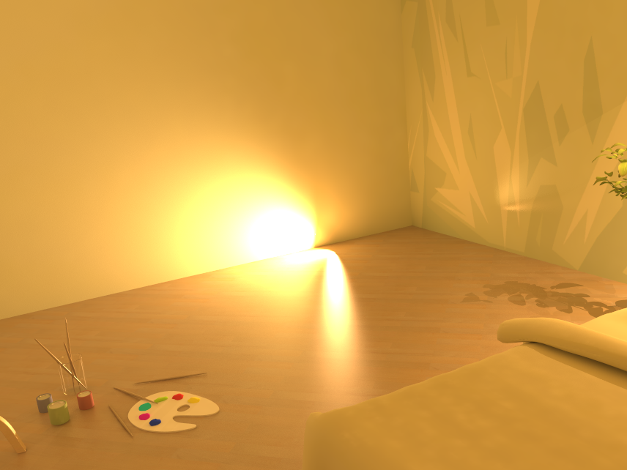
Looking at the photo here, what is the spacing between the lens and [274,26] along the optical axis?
4334mm

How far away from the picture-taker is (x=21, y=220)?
382 cm

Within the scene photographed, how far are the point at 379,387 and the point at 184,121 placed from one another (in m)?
2.32

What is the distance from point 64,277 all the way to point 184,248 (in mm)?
763

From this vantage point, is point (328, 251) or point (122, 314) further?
point (328, 251)

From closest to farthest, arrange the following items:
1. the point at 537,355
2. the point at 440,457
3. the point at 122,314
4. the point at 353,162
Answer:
the point at 440,457 → the point at 537,355 → the point at 122,314 → the point at 353,162

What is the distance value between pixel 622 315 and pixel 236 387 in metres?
1.52

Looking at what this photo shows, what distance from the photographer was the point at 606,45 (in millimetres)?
3333

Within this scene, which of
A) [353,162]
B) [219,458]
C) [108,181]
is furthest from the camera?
[353,162]

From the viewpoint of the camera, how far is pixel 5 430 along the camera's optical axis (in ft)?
7.67

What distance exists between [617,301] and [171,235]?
267 centimetres

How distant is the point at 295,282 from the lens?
402 cm

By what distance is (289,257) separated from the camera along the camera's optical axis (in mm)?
4588

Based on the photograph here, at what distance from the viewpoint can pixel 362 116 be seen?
15.7 ft

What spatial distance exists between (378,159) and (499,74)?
3.85ft

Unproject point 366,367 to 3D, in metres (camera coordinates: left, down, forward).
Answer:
(-0.23, 0.57, 2.79)

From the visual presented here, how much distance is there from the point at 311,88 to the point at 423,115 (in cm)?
86

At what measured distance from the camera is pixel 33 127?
3.76 m

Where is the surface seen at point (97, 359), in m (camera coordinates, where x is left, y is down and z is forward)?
(1.05, 0.61, 3.15)

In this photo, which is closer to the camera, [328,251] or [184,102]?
[184,102]

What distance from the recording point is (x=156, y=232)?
420 cm

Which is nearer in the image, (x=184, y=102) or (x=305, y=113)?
(x=184, y=102)

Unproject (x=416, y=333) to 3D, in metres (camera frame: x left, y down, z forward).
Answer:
(-0.49, 0.47, 3.10)
